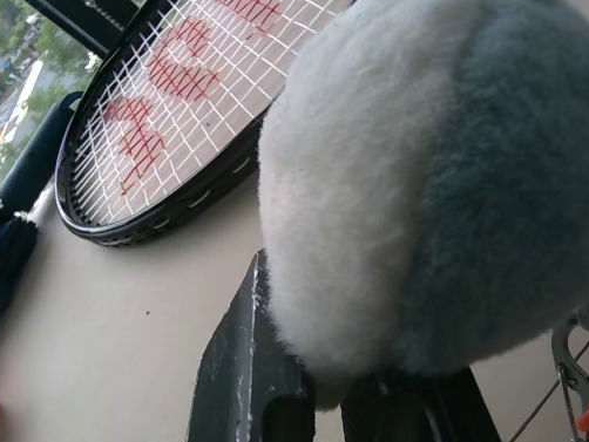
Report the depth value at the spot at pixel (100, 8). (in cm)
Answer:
50.6 centimeters
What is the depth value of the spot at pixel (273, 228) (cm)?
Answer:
6.0 centimeters
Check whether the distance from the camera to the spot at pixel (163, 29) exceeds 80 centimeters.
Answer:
no
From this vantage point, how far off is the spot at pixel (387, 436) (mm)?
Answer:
64 millimeters
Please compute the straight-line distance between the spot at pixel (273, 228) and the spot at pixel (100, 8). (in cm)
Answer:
55.0 centimeters
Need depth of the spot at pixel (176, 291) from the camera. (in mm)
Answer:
222 millimeters
